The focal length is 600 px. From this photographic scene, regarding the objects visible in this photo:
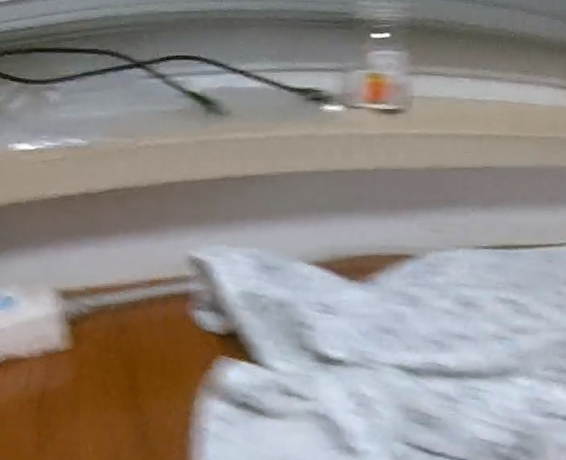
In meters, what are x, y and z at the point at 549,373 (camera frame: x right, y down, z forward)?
(0.158, 0.080, 0.323)

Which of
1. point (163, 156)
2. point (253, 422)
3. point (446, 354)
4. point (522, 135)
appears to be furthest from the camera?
point (522, 135)

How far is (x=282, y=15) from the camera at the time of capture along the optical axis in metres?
0.458

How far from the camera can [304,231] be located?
0.465m

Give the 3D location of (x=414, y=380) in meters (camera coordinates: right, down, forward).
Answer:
(0.070, 0.079, 0.308)

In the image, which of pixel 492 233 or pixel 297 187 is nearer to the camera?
pixel 297 187

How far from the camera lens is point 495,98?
0.569 metres

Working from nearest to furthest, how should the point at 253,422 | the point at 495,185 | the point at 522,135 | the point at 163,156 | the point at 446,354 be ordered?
1. the point at 253,422
2. the point at 446,354
3. the point at 163,156
4. the point at 522,135
5. the point at 495,185

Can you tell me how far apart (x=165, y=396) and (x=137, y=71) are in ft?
0.841

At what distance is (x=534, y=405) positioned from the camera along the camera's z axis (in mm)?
293

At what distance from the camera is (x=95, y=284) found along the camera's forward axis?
1.407 feet

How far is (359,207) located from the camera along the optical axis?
47.0cm

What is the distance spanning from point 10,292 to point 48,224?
2.40 inches

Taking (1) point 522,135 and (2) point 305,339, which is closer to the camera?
(2) point 305,339

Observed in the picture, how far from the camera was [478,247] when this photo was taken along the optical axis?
0.517 metres

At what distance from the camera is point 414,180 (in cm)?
47.5

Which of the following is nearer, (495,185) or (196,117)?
(196,117)

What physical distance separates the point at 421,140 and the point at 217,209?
0.154 metres

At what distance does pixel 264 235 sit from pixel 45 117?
18.6 centimetres

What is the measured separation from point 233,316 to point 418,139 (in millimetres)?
181

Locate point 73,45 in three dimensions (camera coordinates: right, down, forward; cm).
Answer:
(-15.8, -14.7, 42.8)

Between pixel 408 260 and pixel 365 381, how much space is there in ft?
0.561

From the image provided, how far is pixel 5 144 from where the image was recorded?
0.354 metres
